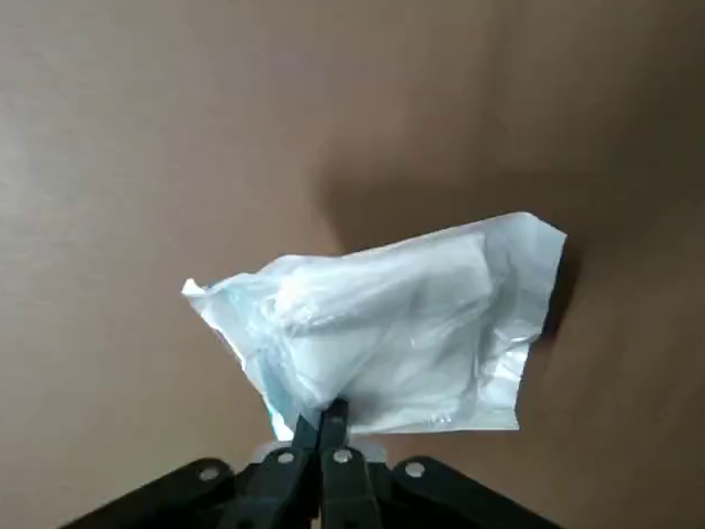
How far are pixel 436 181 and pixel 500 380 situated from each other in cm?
7.7

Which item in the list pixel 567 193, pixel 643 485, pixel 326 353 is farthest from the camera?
pixel 643 485

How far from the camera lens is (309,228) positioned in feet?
0.54

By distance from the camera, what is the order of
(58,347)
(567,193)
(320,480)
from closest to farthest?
(320,480), (567,193), (58,347)

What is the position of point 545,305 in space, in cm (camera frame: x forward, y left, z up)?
(15.5, -6.8, -1.5)

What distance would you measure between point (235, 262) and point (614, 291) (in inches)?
6.29

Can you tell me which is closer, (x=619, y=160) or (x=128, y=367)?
(x=619, y=160)

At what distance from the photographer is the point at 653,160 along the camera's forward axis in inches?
6.05

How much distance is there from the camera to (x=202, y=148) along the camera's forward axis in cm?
14.4

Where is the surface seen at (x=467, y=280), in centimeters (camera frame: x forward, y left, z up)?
(14.0, -3.6, -0.5)

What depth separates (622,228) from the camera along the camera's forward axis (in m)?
0.17

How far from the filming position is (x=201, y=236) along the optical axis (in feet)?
0.54

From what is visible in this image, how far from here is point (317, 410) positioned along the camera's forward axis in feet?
0.45

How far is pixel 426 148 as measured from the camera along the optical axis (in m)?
0.15

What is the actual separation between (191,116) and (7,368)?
158mm

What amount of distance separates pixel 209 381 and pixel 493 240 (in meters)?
0.15

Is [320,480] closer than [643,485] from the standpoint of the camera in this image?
Yes

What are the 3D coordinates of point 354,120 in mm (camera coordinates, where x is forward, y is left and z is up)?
(141, -1, 46)

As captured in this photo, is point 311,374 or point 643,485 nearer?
point 311,374

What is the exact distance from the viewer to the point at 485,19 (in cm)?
12.5

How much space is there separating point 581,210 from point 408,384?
9.2 centimetres

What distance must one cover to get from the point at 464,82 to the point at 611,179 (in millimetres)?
68

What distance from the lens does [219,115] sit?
0.14 metres
